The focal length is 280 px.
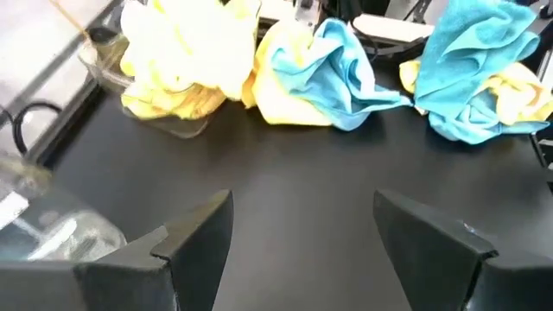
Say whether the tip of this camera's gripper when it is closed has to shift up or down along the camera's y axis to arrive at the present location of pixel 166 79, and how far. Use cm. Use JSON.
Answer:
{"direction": "up", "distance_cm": 11.4}

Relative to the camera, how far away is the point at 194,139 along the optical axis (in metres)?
0.42

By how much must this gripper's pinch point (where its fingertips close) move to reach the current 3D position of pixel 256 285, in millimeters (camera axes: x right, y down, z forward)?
(-36, 127, 211)

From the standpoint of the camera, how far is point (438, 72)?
0.46m

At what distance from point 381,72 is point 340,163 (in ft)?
0.76

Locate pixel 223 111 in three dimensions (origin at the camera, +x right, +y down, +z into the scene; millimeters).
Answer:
(-91, -78, 459)

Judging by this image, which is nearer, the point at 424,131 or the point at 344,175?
the point at 344,175

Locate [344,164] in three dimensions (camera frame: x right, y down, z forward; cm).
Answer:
(9.7, 0.9, 41.8)

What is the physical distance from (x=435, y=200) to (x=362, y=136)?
0.14 metres

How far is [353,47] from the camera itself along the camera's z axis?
1.330ft

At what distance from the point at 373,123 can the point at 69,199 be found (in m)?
0.42

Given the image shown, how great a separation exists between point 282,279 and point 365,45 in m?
0.46

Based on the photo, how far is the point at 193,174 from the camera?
0.39 m

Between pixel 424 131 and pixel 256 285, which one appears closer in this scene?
pixel 256 285

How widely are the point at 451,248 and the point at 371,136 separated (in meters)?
0.40

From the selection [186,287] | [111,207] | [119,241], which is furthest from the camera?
[111,207]

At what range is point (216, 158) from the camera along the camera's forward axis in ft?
1.34

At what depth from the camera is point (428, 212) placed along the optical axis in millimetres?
82

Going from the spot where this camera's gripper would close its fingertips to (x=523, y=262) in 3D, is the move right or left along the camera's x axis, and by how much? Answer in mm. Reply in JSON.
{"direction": "right", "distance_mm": 39}

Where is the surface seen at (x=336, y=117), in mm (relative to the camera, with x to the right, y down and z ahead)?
(90, -63, 438)

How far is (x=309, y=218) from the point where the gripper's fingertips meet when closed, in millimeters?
267

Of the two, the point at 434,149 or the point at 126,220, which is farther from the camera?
the point at 434,149

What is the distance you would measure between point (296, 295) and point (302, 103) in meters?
0.27

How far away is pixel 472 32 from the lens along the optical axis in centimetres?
43.0

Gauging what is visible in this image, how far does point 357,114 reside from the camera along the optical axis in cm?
42.0

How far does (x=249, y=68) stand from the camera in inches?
14.56

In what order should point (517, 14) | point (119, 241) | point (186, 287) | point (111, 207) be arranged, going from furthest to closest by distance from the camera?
point (517, 14) > point (111, 207) > point (119, 241) > point (186, 287)
